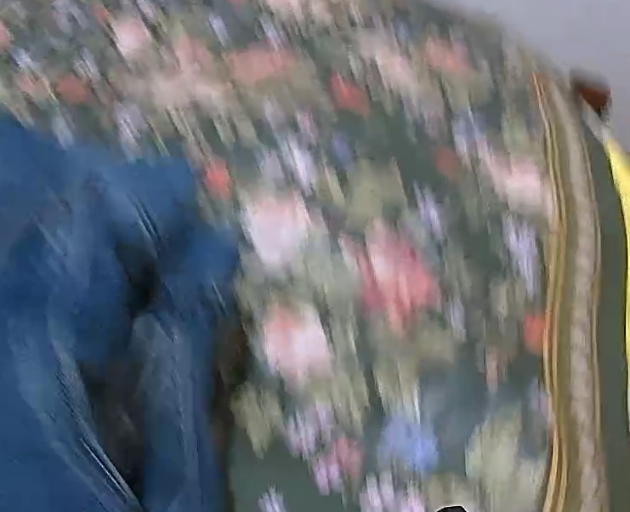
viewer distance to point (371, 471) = 0.209 m
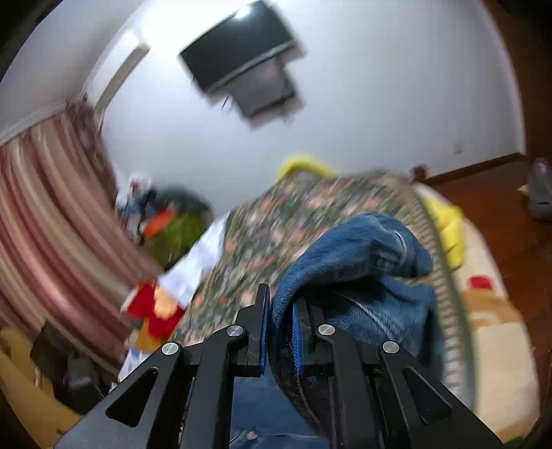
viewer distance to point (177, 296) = 0.703 m
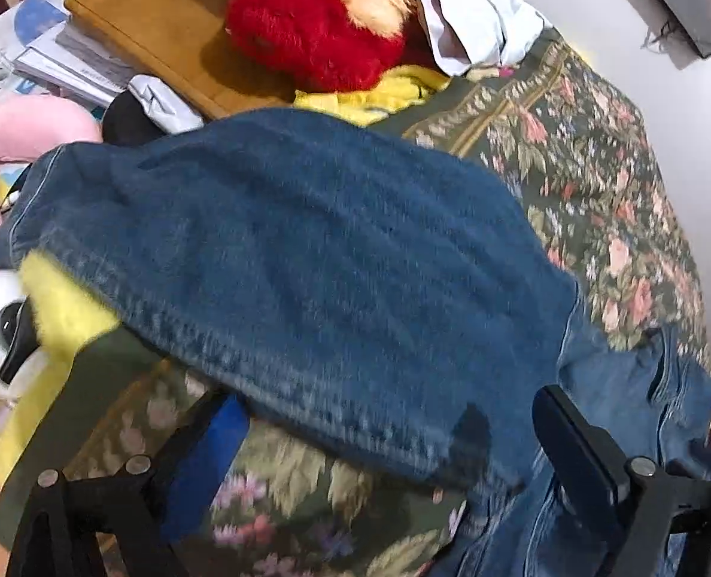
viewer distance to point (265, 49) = 0.254 m
